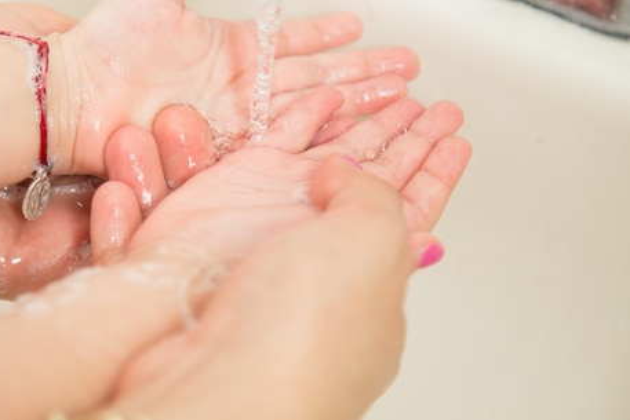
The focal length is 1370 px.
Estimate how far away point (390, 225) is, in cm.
36.8
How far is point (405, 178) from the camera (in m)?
0.454
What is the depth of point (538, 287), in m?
0.488
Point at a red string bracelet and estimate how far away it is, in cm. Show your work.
Pixel: (43, 163)
Endpoints: (29, 36), (42, 214)
Size in pixels = √((42 − 29)² + (214 − 36)²) = 178 px
True size ≈ 6.0 cm
Distance from the camera = focal length × true size / size in pixels = 1370 × 6.0 / 178 = 46.2 cm
